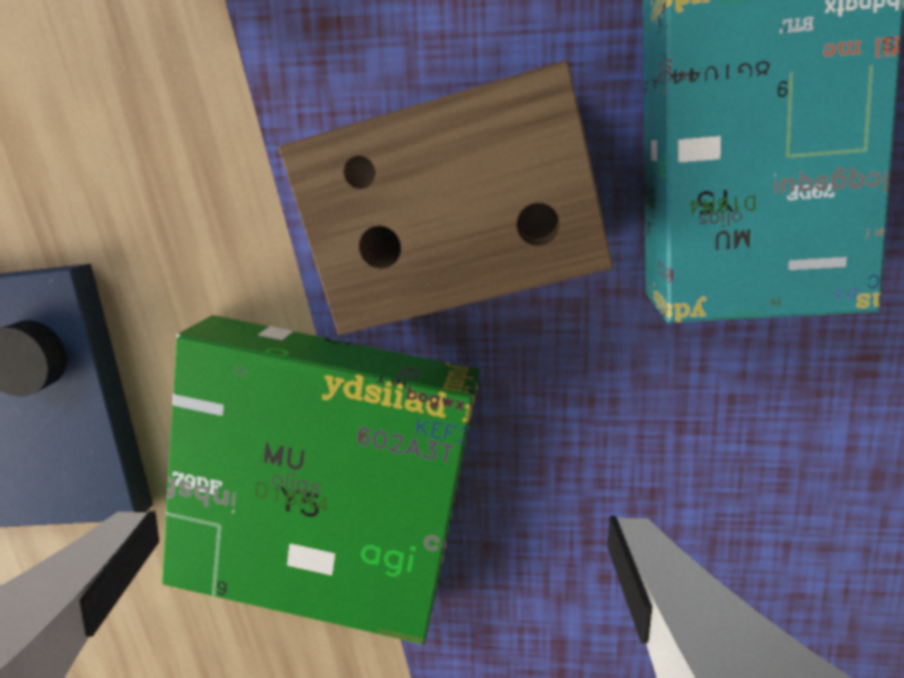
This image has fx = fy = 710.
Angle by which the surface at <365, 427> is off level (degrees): 0
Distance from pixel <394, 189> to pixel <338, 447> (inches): 3.1
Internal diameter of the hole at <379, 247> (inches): 0.4
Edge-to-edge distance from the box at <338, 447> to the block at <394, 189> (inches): 0.6
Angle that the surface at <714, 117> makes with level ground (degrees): 0
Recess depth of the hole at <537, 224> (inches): 0.5
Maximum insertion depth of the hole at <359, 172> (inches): 0.2
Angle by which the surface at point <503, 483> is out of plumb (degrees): 90
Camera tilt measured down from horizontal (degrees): 73
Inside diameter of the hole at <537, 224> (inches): 0.4
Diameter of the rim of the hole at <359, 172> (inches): 0.3
